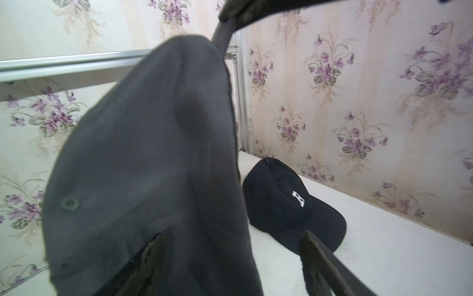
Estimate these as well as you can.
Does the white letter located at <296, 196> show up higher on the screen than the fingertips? Yes
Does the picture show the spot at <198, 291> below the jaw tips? Yes
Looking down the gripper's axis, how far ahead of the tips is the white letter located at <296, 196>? 23.3cm
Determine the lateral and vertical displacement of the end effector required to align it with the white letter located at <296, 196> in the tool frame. Right: 14.8cm; down: 18.4cm
